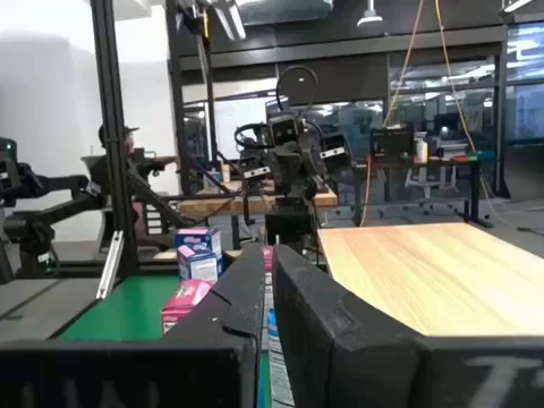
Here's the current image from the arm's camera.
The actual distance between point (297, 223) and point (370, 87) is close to 3.46 meters.
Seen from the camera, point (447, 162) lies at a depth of 3.79 meters.
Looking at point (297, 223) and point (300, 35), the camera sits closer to point (297, 223).
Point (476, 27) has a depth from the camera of 3.85 meters.
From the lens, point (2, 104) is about 3.14 meters away.
